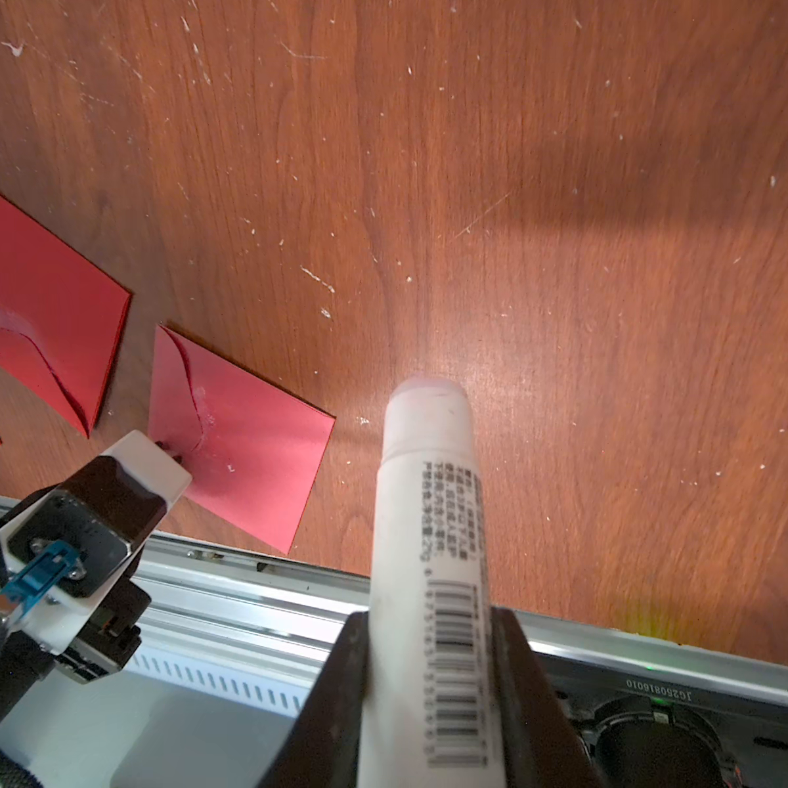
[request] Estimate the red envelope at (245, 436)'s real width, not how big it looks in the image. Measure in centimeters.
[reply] 10.5
